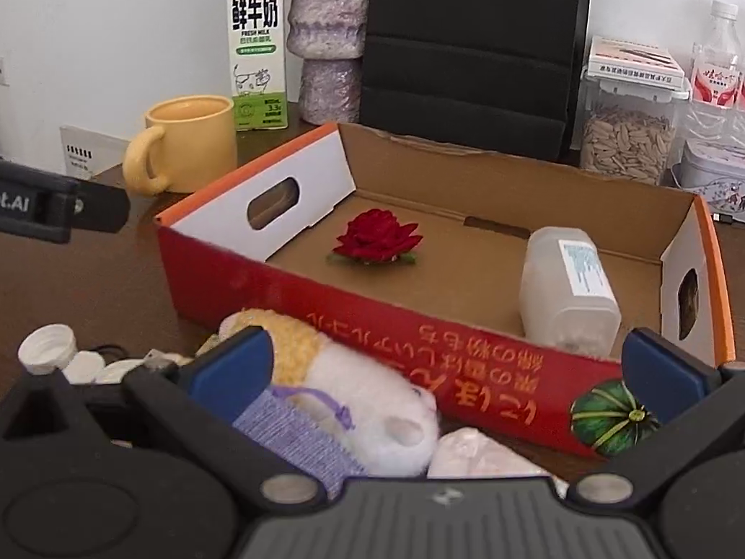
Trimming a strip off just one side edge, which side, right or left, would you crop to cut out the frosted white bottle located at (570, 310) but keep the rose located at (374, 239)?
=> right
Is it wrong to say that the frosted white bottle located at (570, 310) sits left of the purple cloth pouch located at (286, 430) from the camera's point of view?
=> yes
